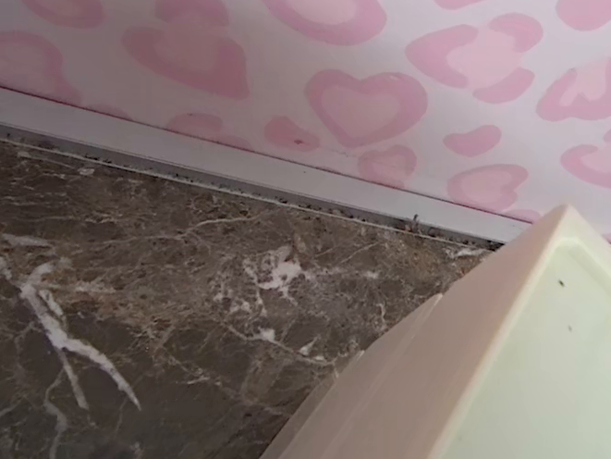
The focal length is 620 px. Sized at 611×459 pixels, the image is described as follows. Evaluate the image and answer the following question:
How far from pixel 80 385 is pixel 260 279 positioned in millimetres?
94

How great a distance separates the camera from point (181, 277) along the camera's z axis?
0.354 meters

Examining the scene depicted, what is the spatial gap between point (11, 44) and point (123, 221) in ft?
0.343

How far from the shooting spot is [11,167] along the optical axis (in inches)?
13.85

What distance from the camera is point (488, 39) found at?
31.0cm

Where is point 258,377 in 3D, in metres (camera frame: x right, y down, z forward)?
(-0.020, 0.068, 0.347)

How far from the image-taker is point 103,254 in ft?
1.141

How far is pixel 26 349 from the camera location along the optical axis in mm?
324

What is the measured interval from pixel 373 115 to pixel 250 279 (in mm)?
112

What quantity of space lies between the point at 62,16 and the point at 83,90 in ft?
0.182

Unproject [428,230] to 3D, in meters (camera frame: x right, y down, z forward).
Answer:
(0.084, 0.000, 0.416)

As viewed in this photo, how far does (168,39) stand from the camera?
1.106 feet

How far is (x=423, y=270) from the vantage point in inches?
15.72

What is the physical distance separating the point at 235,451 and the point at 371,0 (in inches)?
8.46

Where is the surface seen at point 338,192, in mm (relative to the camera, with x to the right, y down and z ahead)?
(24, -24, 409)

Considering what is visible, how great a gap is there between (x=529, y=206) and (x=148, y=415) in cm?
28.1

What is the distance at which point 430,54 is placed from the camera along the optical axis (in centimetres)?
32.4

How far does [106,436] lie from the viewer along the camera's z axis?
32.0cm
